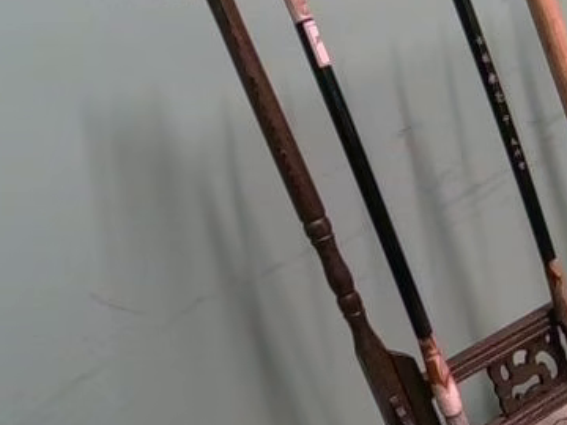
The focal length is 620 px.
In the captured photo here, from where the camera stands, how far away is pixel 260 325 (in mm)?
498

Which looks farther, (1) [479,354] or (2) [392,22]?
(2) [392,22]

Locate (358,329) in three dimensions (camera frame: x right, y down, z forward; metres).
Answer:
(0.043, 0.068, 0.352)

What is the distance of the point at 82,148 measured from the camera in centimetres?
46.2

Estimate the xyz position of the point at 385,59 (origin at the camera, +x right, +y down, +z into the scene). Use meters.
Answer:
(0.081, -0.122, 0.497)

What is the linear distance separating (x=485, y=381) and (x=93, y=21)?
390 millimetres

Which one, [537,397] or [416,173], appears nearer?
[537,397]

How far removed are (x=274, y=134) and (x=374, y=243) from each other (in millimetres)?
199

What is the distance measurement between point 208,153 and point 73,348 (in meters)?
0.176

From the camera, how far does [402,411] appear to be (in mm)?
358

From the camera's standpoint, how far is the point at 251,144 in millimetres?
489

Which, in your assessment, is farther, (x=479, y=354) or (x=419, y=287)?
(x=419, y=287)

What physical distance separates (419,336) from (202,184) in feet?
0.683

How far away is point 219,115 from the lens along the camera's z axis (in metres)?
0.483

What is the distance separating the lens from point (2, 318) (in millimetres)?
453

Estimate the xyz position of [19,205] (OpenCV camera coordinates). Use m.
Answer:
(-0.185, -0.004, 0.454)

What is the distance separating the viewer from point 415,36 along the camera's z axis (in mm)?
502

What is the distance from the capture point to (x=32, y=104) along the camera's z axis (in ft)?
1.486

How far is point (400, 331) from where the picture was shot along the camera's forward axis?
511 millimetres

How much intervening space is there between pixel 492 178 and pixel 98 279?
332 mm

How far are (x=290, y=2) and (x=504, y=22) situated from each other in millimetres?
264
